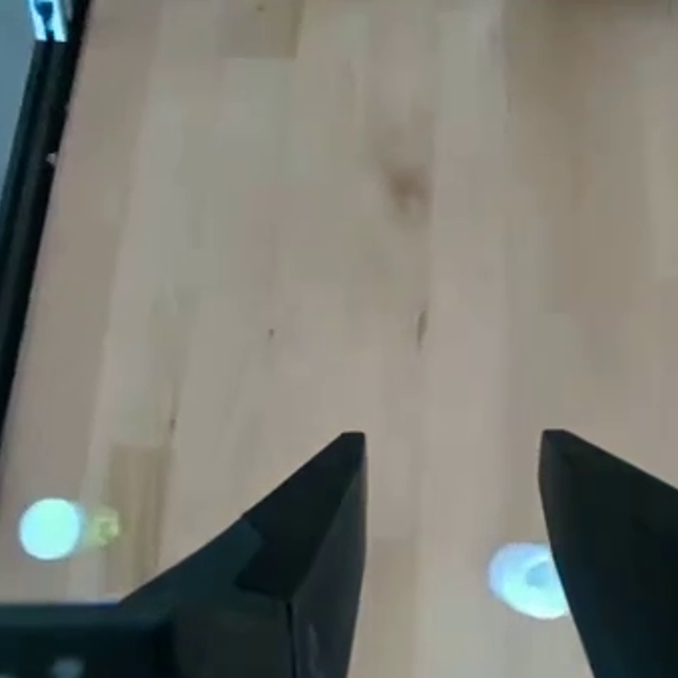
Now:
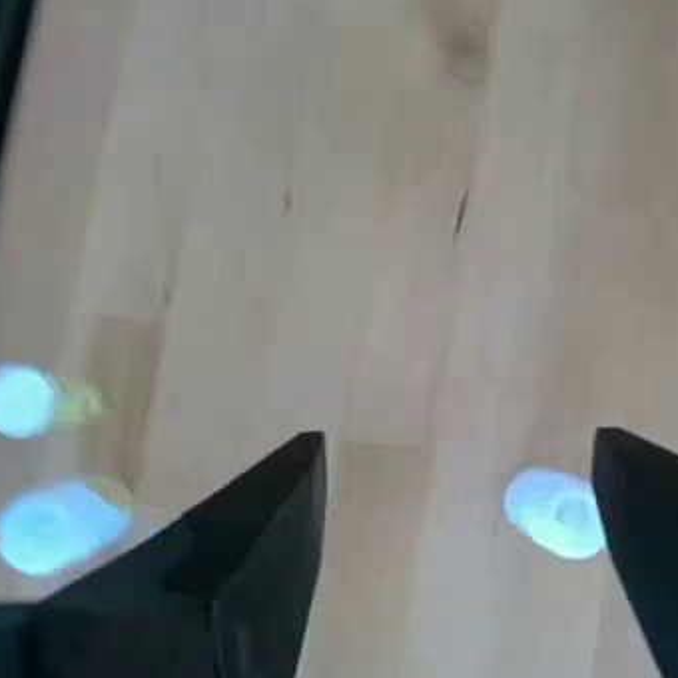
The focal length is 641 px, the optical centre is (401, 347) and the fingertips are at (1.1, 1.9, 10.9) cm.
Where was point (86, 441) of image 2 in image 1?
[107, 561]
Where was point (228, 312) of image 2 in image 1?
[226, 431]
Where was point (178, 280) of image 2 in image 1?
[181, 407]
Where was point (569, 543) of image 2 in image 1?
[542, 604]
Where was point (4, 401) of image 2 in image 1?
[39, 530]
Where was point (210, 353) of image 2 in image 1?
[213, 470]
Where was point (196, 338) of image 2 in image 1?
[200, 457]
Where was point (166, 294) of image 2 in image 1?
[171, 421]
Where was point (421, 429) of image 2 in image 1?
[408, 516]
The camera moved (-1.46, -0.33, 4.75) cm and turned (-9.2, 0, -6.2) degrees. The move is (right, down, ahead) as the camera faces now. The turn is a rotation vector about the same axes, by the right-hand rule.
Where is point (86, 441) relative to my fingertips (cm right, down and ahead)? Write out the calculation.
In image 1: (107, 561)
Lens distortion: small, but there's too little parallax to triangulate reliably
Estimated depth ≈ 31.2 cm
Right of the camera ≈ -15.5 cm
Down from the camera ≈ 4.6 cm
Offset = (right, down, depth) - fingertips = (-15.5, 4.6, 31.2) - (1.1, 1.9, 10.9) = (-16.6, 2.7, 20.3) cm
Would closing now pinch that exact spot? no
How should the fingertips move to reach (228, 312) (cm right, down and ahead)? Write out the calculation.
In image 1: (226, 431)
Lens distortion: small
Corrected for the turn = (226, 431) rotated by (9.2, 0, 6.2) degrees = (225, 309)
Shift in x = 225 - 228 = -3 px, too small to triangulate
Estimated depth ≈ 32.0 cm
Right of the camera = (x - centre x) × depth / focal length = (228 - 401) × 32.0 / 641 = -8.6 cm
Down from the camera = (y - centre y) × depth / focal length = (312 - 347) × 32.0 / 641 = -1.7 cm
Offset = (right, down, depth) - fingertips = (-8.6, -1.7, 32.0) - (1.1, 1.9, 10.9) = (-9.7, -3.6, 21.1) cm
Would closing now pinch that exact spot? no
